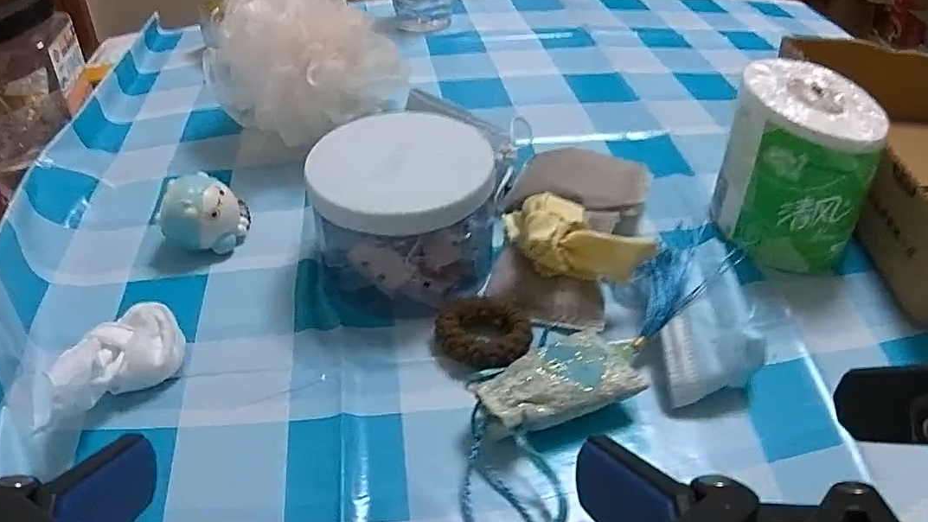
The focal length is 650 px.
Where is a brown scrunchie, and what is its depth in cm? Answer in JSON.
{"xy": [483, 330], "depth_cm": 32.4}
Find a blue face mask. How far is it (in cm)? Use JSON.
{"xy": [708, 356], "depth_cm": 27.1}
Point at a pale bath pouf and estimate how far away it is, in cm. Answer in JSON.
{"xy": [302, 62], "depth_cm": 40.1}
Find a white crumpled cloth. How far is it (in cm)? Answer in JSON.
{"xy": [120, 356], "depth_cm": 30.6}
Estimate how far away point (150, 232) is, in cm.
42.2
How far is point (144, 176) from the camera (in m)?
0.474
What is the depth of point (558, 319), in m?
0.321
